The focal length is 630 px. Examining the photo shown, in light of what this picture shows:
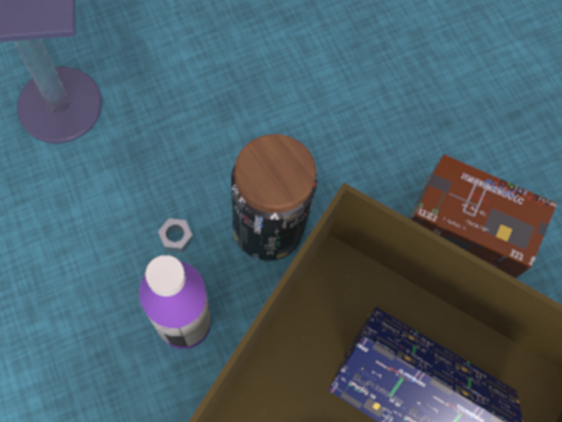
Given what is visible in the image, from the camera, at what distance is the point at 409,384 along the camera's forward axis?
540 mm

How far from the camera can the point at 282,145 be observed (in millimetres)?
572

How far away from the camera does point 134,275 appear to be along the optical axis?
2.196 feet

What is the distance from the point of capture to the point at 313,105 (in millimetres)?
761

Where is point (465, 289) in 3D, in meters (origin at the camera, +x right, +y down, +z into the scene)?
(0.177, 0.077, 0.626)

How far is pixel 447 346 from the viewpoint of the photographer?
2.160 ft

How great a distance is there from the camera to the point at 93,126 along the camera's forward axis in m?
0.73

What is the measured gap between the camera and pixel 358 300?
0.67 metres

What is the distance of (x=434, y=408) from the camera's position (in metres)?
0.54

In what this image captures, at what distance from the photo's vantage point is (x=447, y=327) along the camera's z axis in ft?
2.19
